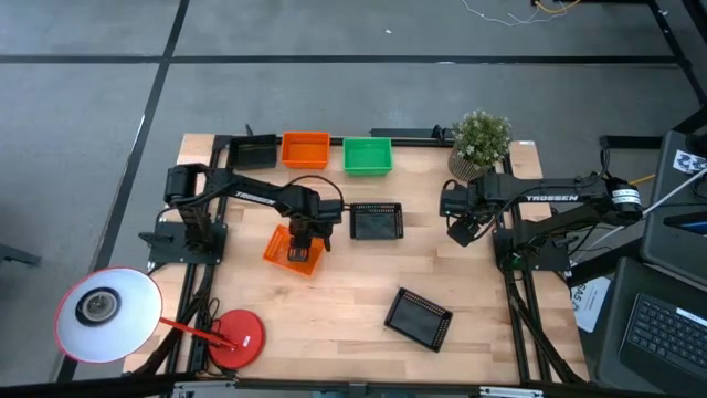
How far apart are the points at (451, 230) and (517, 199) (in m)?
0.212
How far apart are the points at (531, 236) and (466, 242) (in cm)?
16.8
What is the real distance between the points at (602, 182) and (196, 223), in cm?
87.3
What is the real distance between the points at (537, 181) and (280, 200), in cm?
53.6
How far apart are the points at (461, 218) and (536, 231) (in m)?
0.183
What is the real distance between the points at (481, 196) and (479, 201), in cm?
1.8
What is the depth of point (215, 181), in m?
0.694
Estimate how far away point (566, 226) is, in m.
0.799
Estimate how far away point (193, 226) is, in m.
0.855
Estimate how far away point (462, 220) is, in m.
0.923
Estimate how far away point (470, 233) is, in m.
0.882
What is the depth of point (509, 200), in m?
0.709
